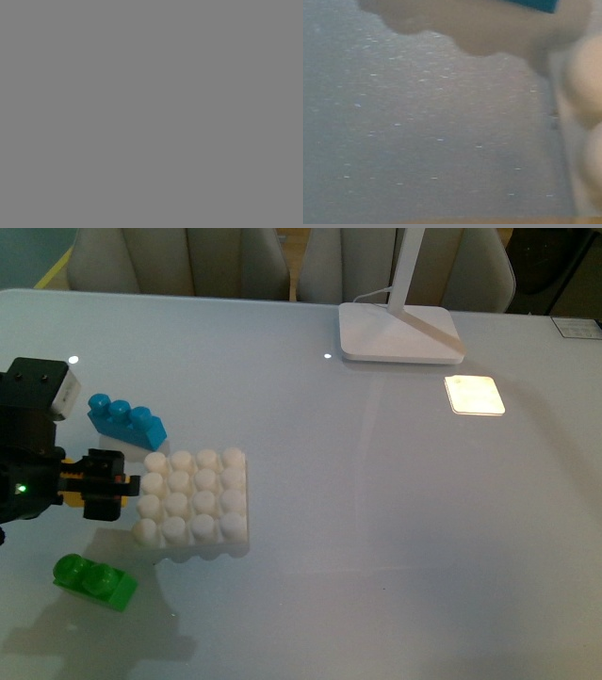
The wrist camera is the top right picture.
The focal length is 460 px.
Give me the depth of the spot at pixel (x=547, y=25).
Looks like 19.4 centimeters.
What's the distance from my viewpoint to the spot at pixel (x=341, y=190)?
About 18.3 centimeters from the camera.
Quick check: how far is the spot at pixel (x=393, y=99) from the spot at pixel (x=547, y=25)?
approx 7.0 centimeters
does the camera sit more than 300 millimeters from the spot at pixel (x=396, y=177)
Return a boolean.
False
